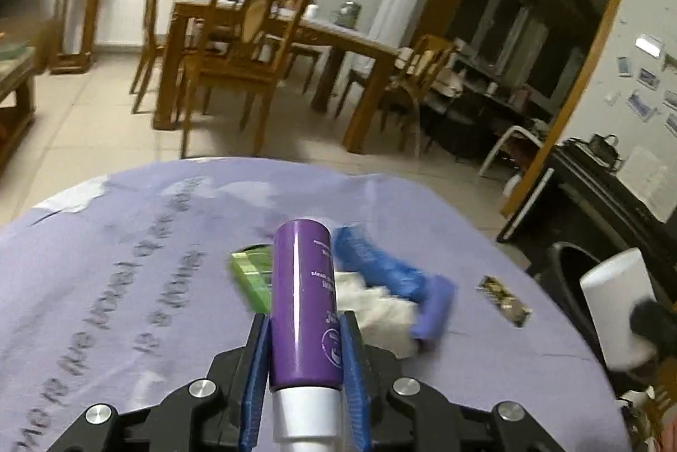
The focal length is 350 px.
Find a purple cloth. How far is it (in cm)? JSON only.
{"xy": [50, 324], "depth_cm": 14.0}
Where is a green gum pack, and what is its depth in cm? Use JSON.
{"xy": [248, 276], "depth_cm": 20.1}
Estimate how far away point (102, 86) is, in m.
2.04
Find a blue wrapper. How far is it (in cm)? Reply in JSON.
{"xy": [377, 260], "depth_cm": 24.3}
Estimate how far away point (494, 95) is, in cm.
333.0
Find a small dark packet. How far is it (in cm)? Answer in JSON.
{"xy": [506, 304], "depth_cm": 27.9}
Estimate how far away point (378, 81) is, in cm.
200.1
